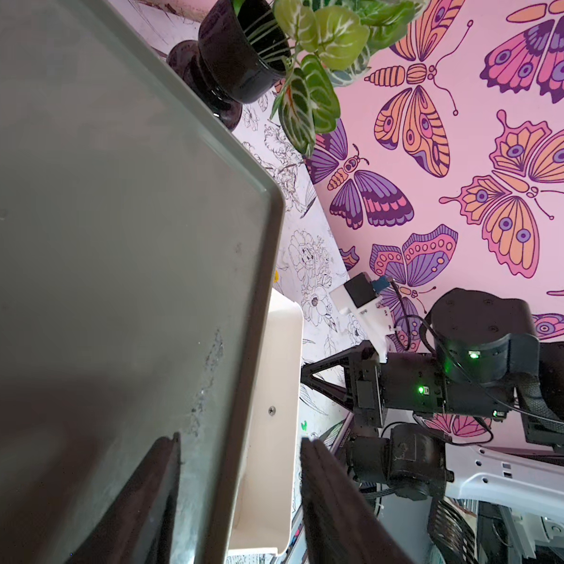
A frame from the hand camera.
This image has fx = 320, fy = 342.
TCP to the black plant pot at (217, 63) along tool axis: 31.3 cm
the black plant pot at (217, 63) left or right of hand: Left
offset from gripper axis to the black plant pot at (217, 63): Left: 2.6 cm, up: 12.4 cm
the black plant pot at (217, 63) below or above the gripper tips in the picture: Above
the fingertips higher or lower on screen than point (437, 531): Higher
